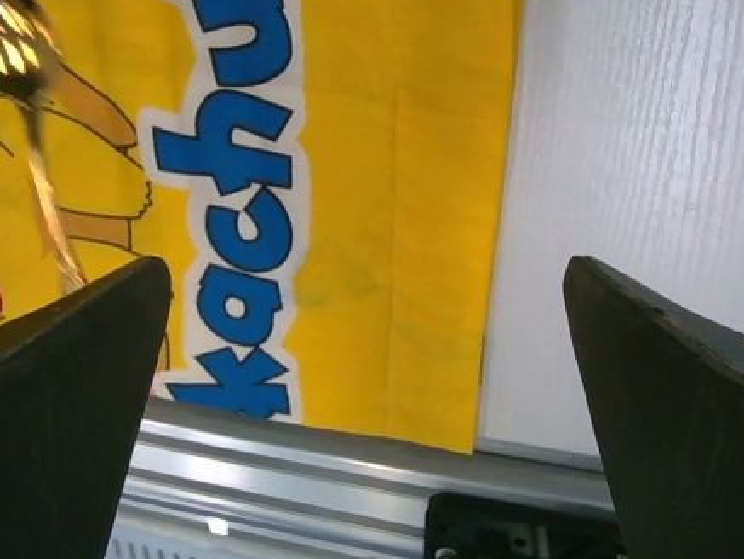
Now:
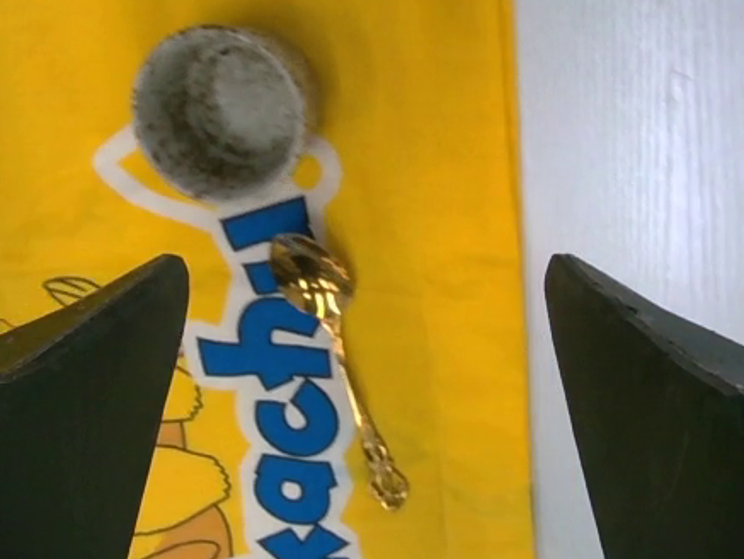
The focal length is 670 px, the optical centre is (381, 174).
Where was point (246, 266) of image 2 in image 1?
[212, 51]
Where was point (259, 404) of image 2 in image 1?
[211, 209]
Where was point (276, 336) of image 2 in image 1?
[236, 136]
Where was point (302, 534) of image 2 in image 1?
[241, 355]
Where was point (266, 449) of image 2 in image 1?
[213, 259]
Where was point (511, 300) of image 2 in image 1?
[493, 123]
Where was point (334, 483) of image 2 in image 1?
[279, 305]
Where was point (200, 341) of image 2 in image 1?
[155, 131]
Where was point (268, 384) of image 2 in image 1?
[222, 188]
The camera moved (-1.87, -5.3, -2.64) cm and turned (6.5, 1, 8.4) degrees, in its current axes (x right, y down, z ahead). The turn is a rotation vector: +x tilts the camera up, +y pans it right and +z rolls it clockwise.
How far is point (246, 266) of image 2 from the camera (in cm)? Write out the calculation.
Match in image 1: (212, 51)
Lens distortion: small
Corrected for the turn = (212, 51) rotated by (-6.5, -1, -8.4) degrees = (191, 154)
Parallax in y = 154 - 266 = -112 px
Pixels from centre = 154 - 174 = -20 px
Depth = (focal length * move down - pixels from centre * move ahead) / parallax = (670 * (-5.3) - (-20) * (-2.64)) / (-112) = (-3551 - 52.8) / (-112) = -3603.8 / (-112) = 32.2 cm
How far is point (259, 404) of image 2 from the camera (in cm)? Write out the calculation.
Match in image 1: (211, 209)
Lens distortion: small
Corrected for the turn = (211, 209) rotated by (-6.5, -1, -8.4) degrees = (209, 312)
Parallax in y = 312 - 404 = -92 px
Pixels from centre = 312 - 174 = 138 px
Depth = (focal length * move down - pixels from centre * move ahead) / parallax = (670 * (-5.3) - 138 * (-2.64)) / (-92) = (-3551 - (-364.32)) / (-92) = -3186.68 / (-92) = 34.6 cm
